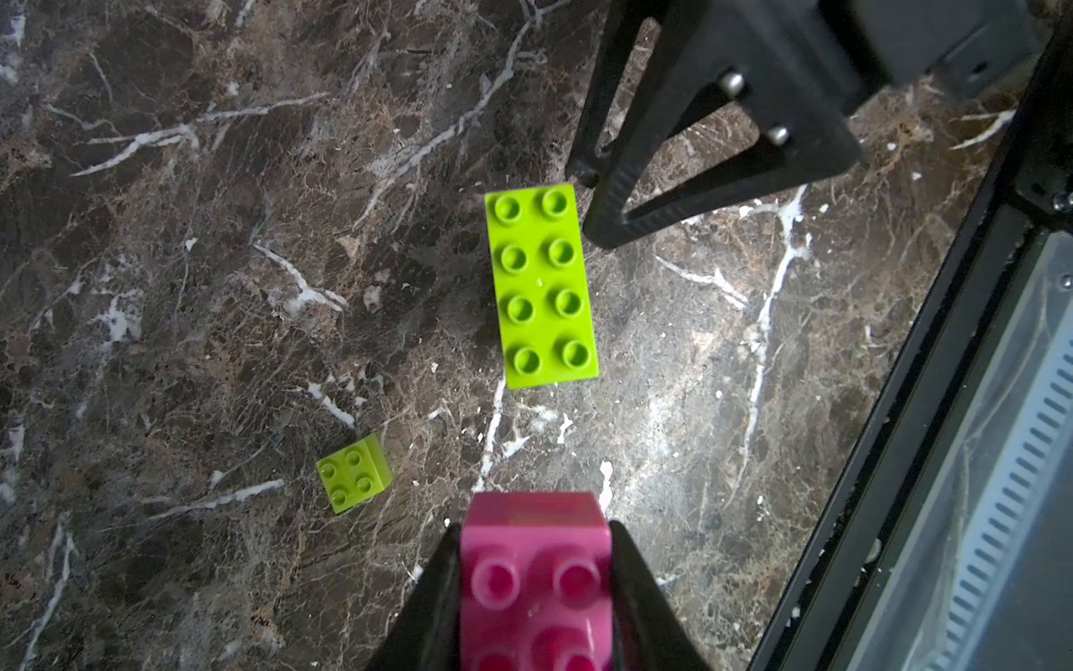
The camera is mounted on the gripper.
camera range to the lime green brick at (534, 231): 127mm
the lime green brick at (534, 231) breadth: 31mm
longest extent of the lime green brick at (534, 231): 62mm
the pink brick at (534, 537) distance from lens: 78mm
